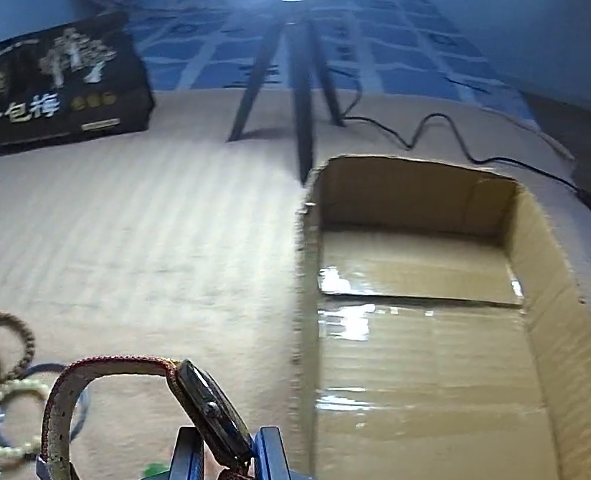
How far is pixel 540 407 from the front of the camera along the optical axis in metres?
0.239

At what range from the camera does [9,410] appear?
232 mm

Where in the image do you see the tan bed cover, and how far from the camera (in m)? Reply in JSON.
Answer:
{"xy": [123, 223], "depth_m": 0.374}

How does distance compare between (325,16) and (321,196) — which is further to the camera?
(325,16)

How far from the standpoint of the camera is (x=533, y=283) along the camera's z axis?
28.9cm

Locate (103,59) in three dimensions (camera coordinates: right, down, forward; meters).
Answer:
(-0.214, -0.224, 0.460)

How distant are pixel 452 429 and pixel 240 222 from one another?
9.25 inches

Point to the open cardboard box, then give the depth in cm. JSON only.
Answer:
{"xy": [589, 351], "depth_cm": 21.5}

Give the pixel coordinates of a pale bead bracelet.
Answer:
[6,417]

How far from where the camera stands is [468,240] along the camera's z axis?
1.149 ft

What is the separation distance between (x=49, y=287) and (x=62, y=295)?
0.74 inches

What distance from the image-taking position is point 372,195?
1.130ft

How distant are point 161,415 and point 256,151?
0.997 feet

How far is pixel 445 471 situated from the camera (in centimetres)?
21.0

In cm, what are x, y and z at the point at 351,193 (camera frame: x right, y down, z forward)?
(4.4, -3.7, 34.3)

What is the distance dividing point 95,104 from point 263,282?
1.086ft

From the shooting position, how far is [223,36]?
2.821 feet

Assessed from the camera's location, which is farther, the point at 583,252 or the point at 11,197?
the point at 11,197

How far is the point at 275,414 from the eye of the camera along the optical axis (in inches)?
9.51

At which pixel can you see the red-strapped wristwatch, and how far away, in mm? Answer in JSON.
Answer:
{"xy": [208, 410], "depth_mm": 100}

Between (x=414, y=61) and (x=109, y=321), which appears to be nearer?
(x=109, y=321)
